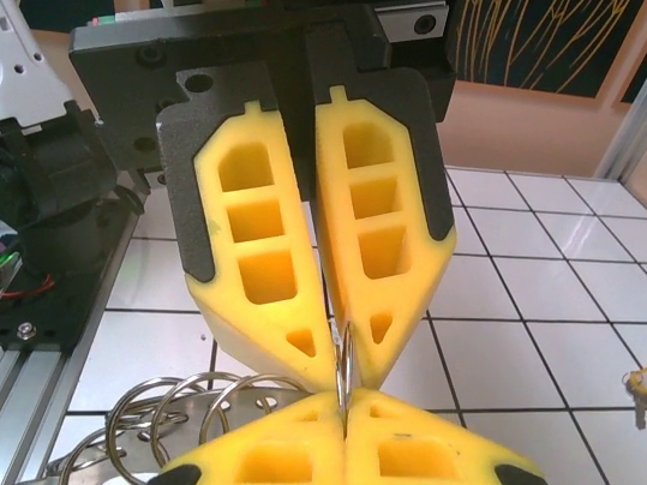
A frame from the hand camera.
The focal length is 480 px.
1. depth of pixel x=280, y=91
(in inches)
I'd estimate 4.9 in.
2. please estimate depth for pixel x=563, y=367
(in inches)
It's 17.1 in away.
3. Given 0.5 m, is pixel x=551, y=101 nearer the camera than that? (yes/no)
No
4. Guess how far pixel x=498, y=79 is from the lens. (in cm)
It's roughly 69.3 cm from the lens.
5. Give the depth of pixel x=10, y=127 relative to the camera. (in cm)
That's 33.2 cm.
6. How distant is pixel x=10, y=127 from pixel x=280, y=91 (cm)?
It comes to 29.7 cm.
